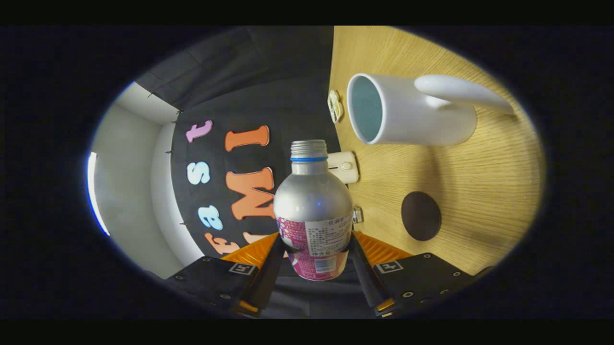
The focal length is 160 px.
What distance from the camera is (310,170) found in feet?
0.36

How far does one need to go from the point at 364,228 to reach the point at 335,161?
311 millimetres

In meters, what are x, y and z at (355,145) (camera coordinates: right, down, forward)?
(0.140, -0.122, 0.473)

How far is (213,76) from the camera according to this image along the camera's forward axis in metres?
0.59

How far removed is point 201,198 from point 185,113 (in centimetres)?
77.6

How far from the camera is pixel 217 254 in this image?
0.98 metres

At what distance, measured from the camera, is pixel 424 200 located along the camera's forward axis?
18.8cm

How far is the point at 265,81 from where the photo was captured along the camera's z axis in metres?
0.74

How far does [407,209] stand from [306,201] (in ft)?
0.76

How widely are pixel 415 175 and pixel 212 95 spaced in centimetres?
120.5

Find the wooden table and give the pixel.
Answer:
[479, 191]

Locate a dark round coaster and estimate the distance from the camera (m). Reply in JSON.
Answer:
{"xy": [421, 215], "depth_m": 0.199}

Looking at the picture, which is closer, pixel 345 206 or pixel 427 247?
pixel 345 206

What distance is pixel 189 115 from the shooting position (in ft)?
2.71

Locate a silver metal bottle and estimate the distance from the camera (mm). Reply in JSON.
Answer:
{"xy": [312, 201], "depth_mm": 103}

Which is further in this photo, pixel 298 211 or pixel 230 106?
pixel 230 106

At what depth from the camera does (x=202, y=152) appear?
0.89 m

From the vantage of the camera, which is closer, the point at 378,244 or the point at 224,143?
the point at 378,244

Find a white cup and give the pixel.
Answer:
(412, 115)

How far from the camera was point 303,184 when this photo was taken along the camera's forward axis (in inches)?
4.27

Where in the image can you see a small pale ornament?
[335, 105]

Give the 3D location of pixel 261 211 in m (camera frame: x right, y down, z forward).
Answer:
(-0.308, 0.232, 0.922)
